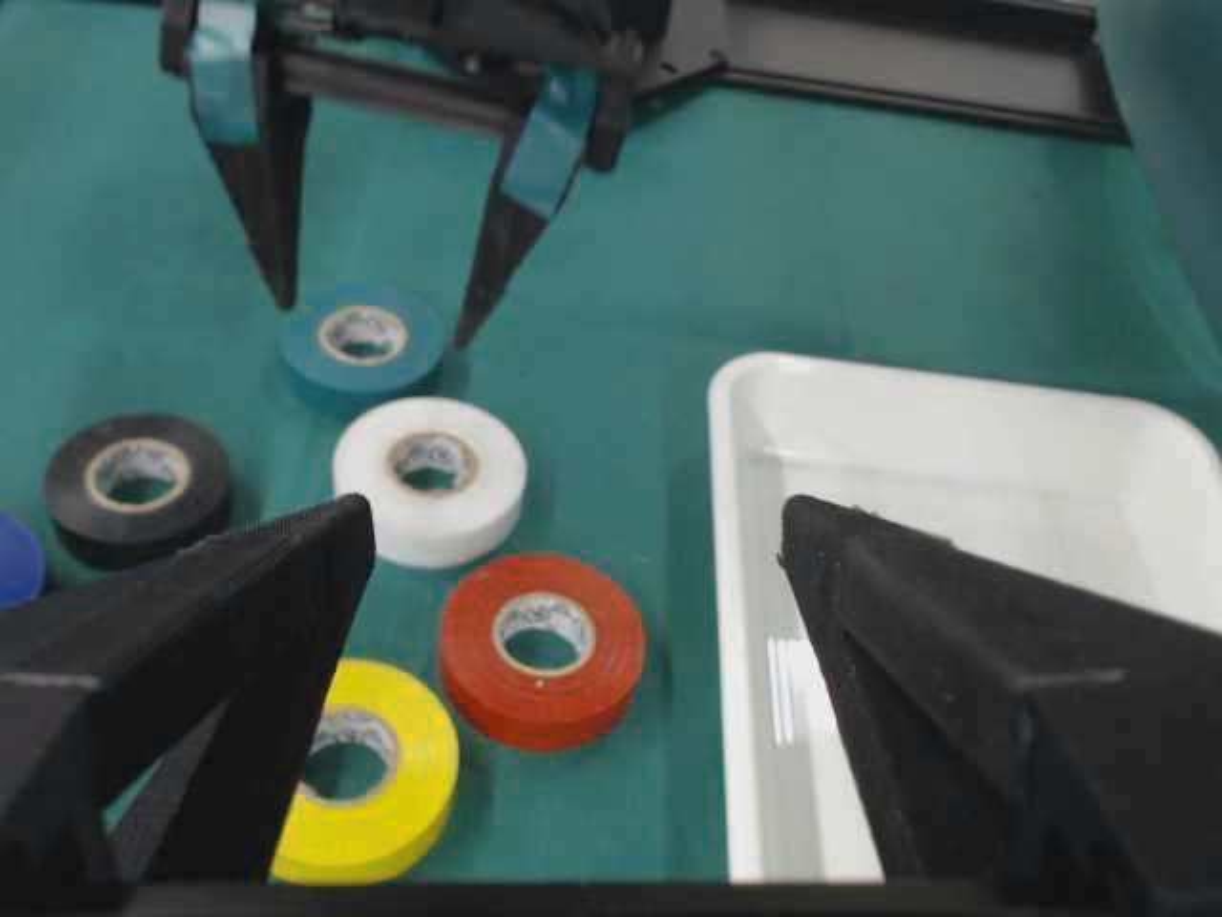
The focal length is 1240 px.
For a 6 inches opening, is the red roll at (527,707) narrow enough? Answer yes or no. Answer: yes
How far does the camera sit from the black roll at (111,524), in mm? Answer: 437
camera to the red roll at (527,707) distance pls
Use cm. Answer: 41.0
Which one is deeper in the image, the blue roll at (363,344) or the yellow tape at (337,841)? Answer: blue roll
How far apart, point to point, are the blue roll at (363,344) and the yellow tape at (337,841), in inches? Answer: 9.3
